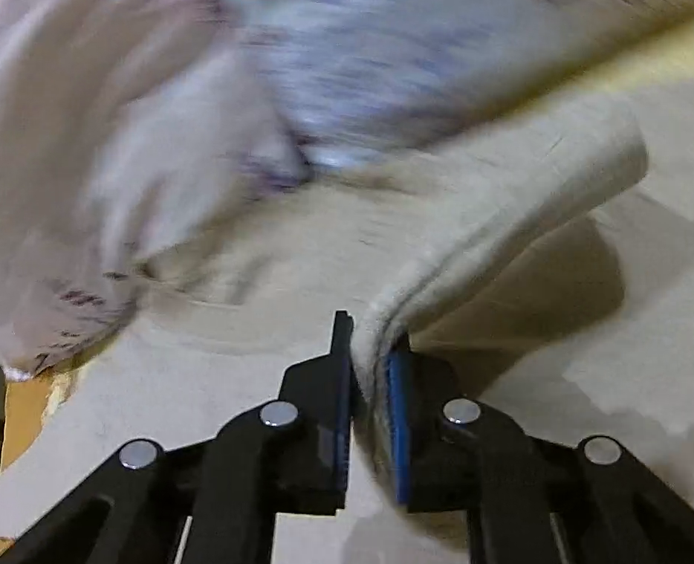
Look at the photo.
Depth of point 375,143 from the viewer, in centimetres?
22.6 cm

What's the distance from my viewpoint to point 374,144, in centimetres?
22.8 cm

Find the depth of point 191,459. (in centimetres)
7.4 cm

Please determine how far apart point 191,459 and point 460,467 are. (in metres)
0.046 m

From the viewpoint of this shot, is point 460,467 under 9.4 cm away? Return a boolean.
true

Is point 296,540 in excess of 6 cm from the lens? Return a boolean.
true

